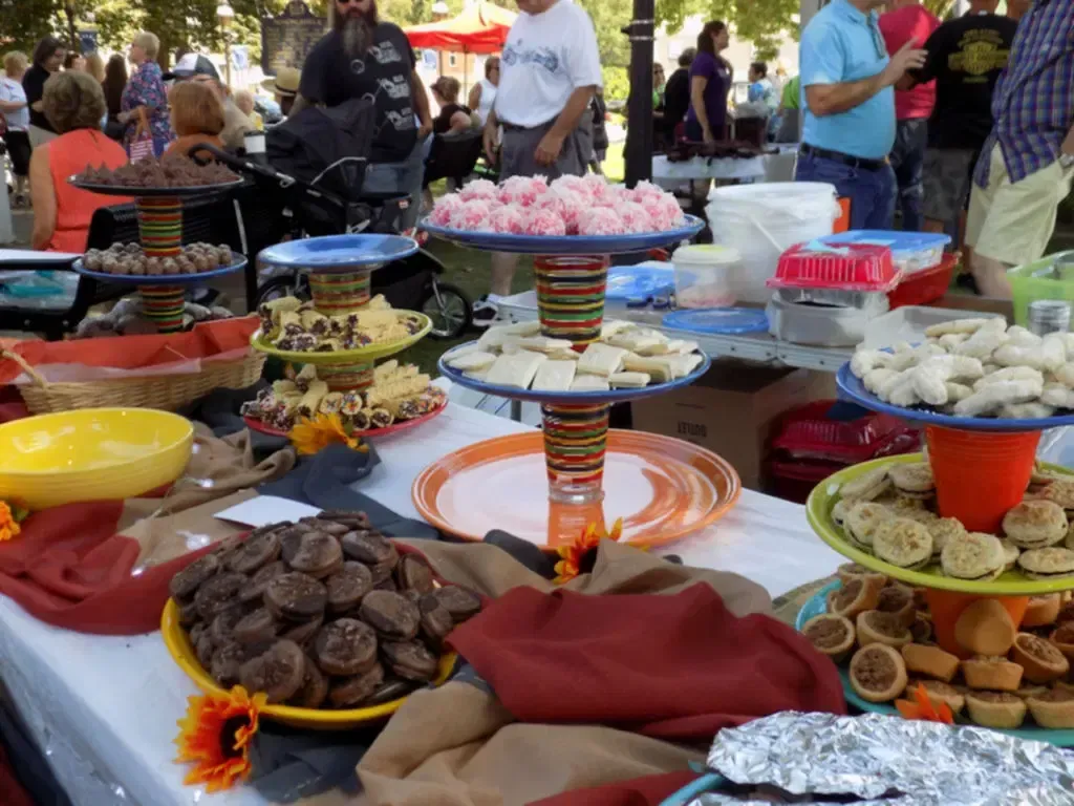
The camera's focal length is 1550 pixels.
depth at the yellow serving plate located at (280, 711)	122 cm
distance from the red cloth napkin located at (642, 662) to the blue plastic plate located at (567, 240)	47 cm
the wicker basket distance from viewpoint	203 cm
the red cloth napkin located at (642, 662) depth value	124 cm
